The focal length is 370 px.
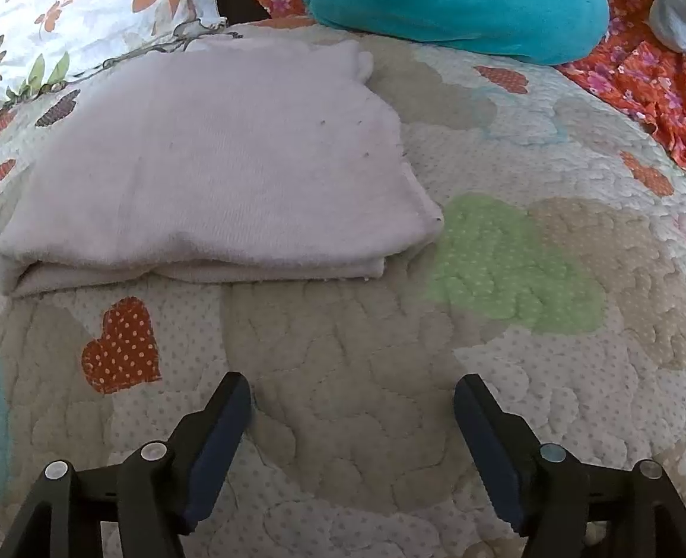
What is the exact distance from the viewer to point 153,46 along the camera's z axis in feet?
1.182

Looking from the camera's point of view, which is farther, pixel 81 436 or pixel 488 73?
pixel 488 73

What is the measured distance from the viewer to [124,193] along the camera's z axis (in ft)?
0.454

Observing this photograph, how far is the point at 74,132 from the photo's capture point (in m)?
0.166

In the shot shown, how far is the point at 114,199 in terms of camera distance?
0.137 m

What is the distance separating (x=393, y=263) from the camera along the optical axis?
15.5 centimetres

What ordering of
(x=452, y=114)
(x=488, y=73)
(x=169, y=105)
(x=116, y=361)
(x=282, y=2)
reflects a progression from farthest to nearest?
(x=282, y=2) > (x=488, y=73) > (x=452, y=114) > (x=169, y=105) > (x=116, y=361)

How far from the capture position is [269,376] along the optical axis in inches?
4.96

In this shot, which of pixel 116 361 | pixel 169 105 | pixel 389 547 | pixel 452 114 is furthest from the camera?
pixel 452 114

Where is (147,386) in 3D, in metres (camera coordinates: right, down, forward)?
(-0.075, 0.041, 0.121)

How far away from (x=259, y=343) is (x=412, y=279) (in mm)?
67

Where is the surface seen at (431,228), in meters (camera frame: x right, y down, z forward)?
(0.034, -0.019, 0.135)

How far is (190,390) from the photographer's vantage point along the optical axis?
0.122m

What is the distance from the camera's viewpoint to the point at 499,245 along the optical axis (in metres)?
0.163

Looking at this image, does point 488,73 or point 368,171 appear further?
point 488,73

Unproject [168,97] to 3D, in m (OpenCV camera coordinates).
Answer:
(-0.104, -0.107, 0.180)

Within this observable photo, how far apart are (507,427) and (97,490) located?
0.332ft

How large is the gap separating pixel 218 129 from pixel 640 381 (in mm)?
231

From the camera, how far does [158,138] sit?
0.159 metres

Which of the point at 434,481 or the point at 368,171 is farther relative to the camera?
the point at 368,171

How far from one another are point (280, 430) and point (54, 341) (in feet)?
0.384

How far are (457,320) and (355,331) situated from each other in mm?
40
